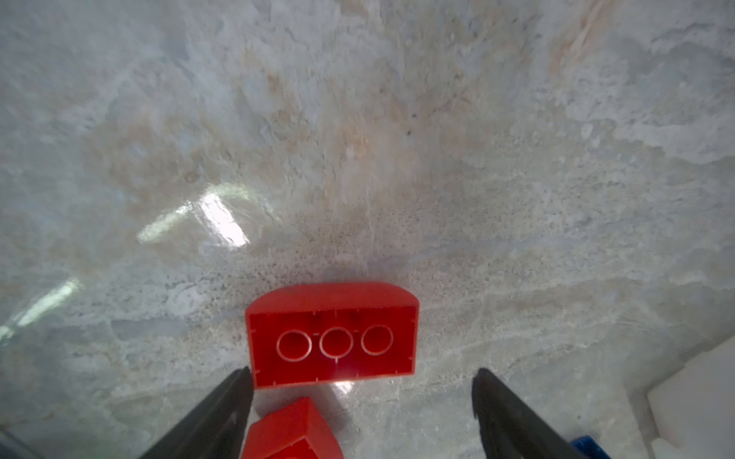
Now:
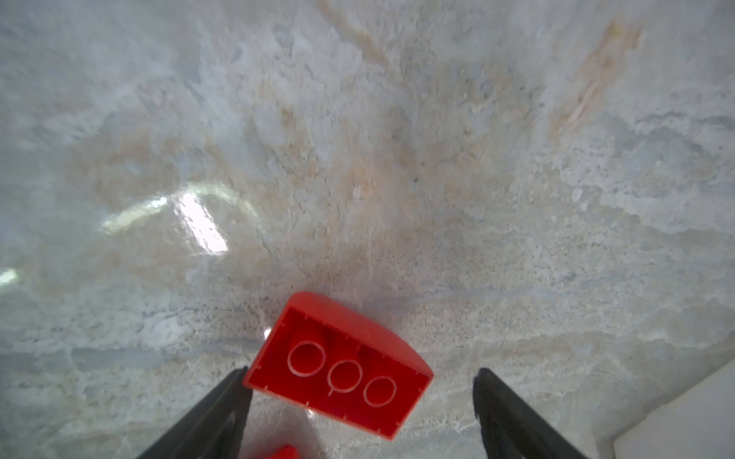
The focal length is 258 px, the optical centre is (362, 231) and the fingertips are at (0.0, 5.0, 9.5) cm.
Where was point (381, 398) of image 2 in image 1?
[381, 346]
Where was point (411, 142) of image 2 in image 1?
[400, 94]
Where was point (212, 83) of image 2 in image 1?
[199, 58]
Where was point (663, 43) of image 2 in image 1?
out of view
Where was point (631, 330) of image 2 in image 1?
[661, 274]
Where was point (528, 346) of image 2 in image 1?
[544, 297]
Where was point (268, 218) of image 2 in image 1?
[267, 186]
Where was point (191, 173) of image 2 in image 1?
[192, 149]
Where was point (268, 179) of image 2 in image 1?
[263, 148]
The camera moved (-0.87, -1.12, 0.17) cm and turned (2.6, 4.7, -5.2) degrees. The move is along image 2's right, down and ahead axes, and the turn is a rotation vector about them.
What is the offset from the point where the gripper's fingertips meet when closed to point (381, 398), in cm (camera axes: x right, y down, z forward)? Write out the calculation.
Match in image 1: (381, 346)
Lens distortion: small
Without the rotation = (381, 346) rotated by (-2.6, -4.7, 5.2) degrees = (349, 361)
Disparity in y = 361 − 398 = -37 px
Pixels from centre = 361 − 231 = 130 px
Depth = (focal length × move down − pixels from centre × move ahead) ÷ disparity = (258 × (-1.12) − 130 × 0.17) ÷ (-37) = (-288.96 − 22.1) ÷ (-37) = -311.06 ÷ (-37) = 8.4 cm
Right of the camera ≈ 0.6 cm
Down from the camera ≈ 5.1 cm
From the fingertips = (right, down, depth) − fingertips = (0.6, 5.1, 8.4) − (0.0, 5.0, 9.5) = (0.6, 0.1, -1.1) cm
If I closed now, would that point be between the fingertips? yes
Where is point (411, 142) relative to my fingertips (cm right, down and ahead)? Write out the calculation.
Match in image 1: (400, 94)
Lens distortion: small, but non-square pixels can throw off triangulation
Depth by eye ≈ 10.2 cm
Right of the camera ≈ 1.9 cm
Down from the camera ≈ -3.3 cm
From the fingertips = (right, down, depth) − fingertips = (1.9, -3.3, 10.2) − (0.0, 5.0, 9.5) = (1.9, -8.3, 0.7) cm
If I closed now, would that point be between the fingertips? no
